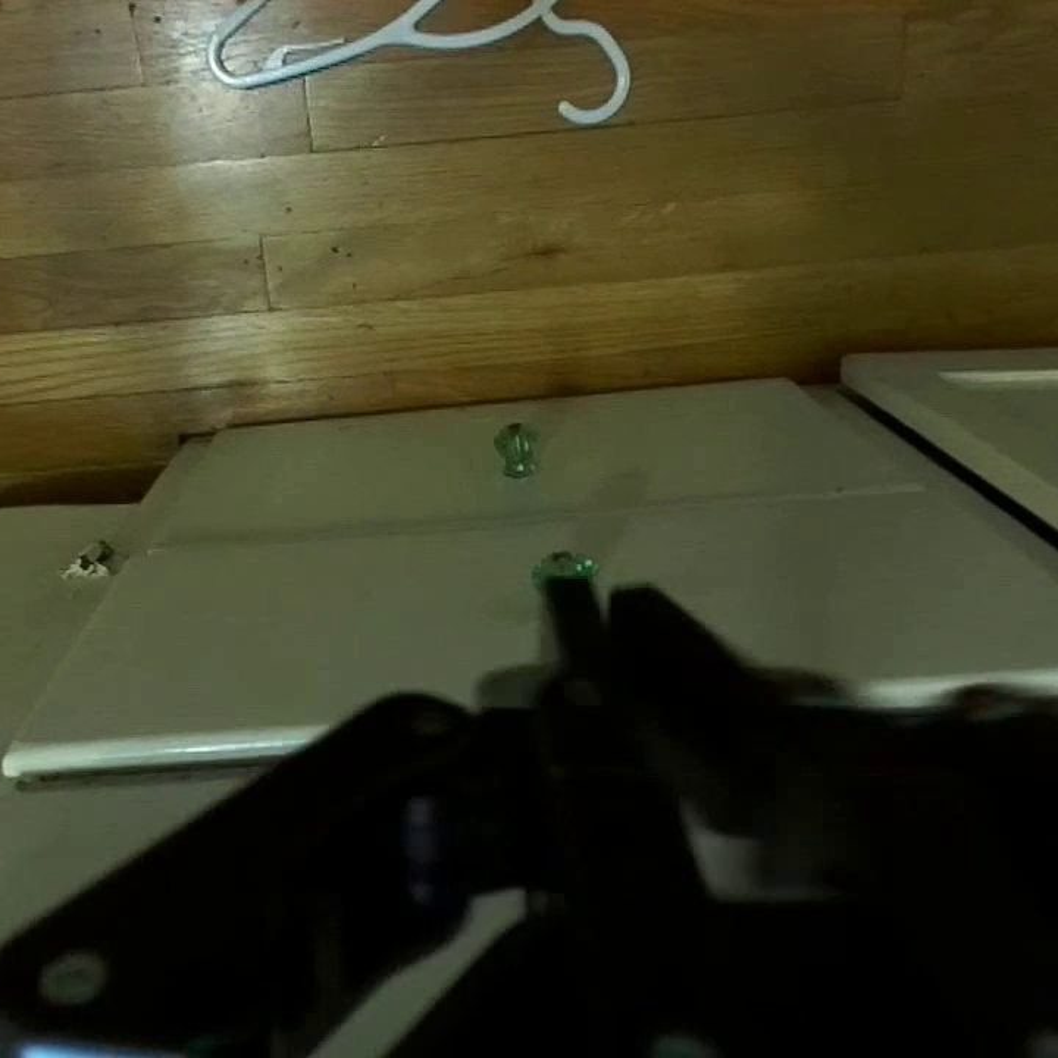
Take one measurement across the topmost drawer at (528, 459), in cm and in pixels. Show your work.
True size ≈ 43.7 cm
Edges: (184, 489), (844, 432)
Size in pixels = sqrt((844 - 184)^2 + (489 - 432)^2) = 662 px
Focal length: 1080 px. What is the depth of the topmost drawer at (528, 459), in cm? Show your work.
Depth = focal length * true size / size in pixels = 1080 * 43.7 / 662 = 71.3 cm
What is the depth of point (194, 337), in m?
0.87
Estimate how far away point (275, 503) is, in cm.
68.6
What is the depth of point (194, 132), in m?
0.81
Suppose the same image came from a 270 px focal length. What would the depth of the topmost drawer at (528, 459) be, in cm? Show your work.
Depth = focal length * true size / size in pixels = 270 * 43.7 / 662 = 17.8 cm
